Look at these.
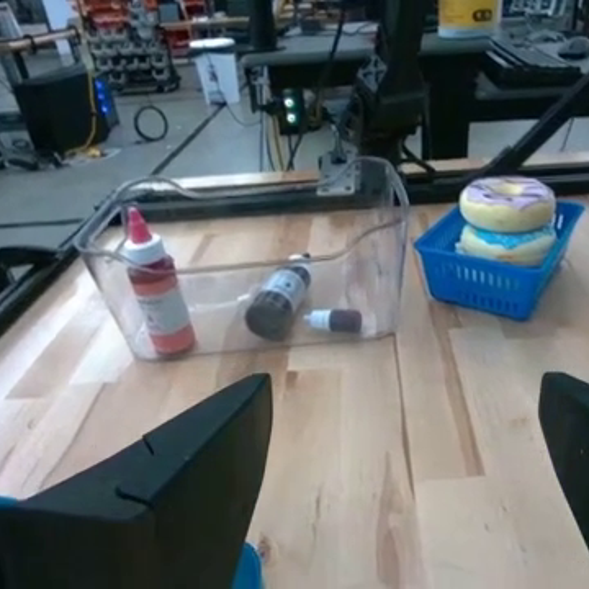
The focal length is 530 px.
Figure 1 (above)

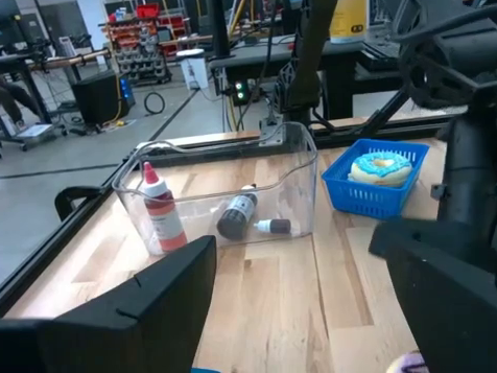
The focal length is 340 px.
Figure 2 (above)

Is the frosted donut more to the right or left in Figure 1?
Right.

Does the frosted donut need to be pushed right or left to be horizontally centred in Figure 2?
Left.

